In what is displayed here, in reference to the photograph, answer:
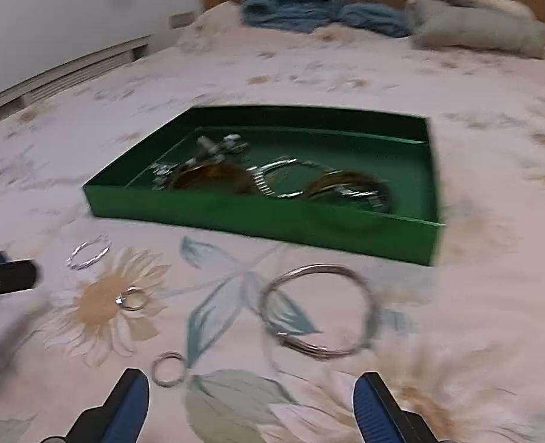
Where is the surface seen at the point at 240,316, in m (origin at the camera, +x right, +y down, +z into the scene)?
(-0.018, 0.055, 0.205)

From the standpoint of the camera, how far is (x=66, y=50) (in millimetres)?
1481

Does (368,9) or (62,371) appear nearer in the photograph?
(62,371)

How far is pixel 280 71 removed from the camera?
80.2cm

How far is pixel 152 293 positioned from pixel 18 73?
1.65 metres

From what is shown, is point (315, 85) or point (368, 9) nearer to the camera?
point (315, 85)

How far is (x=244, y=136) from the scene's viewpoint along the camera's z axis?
441mm

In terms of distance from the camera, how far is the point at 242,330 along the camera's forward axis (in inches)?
7.74

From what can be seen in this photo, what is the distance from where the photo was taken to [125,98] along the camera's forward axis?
802mm

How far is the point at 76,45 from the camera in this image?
153.5 cm

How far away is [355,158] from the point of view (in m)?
0.37

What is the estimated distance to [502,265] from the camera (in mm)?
220

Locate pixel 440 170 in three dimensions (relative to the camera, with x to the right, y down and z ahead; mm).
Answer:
(168, -56, 338)

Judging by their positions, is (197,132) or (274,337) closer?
(274,337)

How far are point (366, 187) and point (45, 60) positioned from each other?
5.768 ft

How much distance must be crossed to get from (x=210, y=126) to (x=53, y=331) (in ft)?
1.13

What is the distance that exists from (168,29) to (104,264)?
216.4 centimetres

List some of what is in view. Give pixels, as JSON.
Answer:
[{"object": "small ring", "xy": [169, 367]}]
